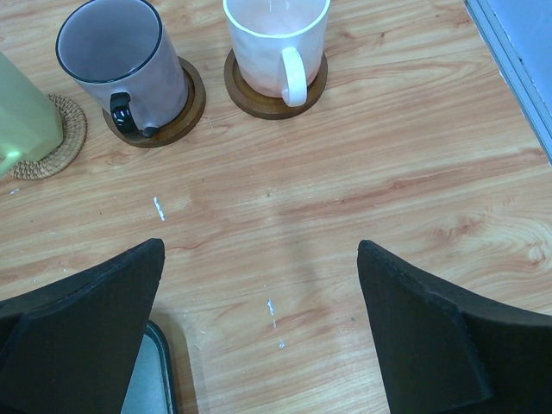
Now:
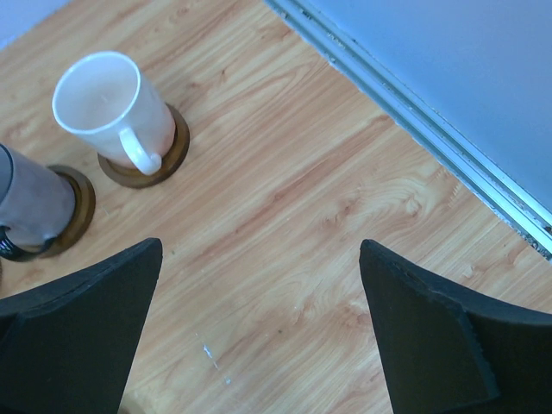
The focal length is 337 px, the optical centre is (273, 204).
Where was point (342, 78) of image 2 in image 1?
[508, 93]
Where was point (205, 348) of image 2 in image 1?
[269, 304]
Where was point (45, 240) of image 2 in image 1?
[146, 127]
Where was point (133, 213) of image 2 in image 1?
[239, 138]
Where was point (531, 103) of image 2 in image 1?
out of view
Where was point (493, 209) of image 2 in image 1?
out of view
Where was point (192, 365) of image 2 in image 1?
[250, 314]
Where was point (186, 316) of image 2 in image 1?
[260, 264]
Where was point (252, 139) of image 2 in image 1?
[390, 115]
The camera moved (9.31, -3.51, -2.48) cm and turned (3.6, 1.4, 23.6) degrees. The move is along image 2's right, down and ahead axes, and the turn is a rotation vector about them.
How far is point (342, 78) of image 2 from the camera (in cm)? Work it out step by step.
Same point in image 1: (508, 93)
Lens distortion: small
Corrected for the turn = (508, 93) rotated by (-3.6, -1.4, -23.6) degrees = (433, 38)
Disparity in x = 433 - 342 = 91 px
Pixels from centre = 433 - 273 = 160 px
Depth = (focal length · move right - pixels from centre · move ahead) / disparity = (337 · 9.31 - 160 · (-2.48)) / 91 = (3137.47 - (-396.8)) / 91 = 3534.27 / 91 = 38.8 cm
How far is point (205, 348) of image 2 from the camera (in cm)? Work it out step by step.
Same point in image 1: (269, 304)
Lens distortion: small
Corrected for the turn = (269, 304) rotated by (-3.6, -1.4, -23.6) degrees = (306, 322)
Disparity in x = 306 - 205 = 101 px
Pixels from centre = 306 - 273 = 33 px
Depth = (focal length · move right - pixels from centre · move ahead) / disparity = (337 · 9.31 - 33 · (-2.48)) / 101 = (3137.47 - (-81.84)) / 101 = 3219.31 / 101 = 31.9 cm
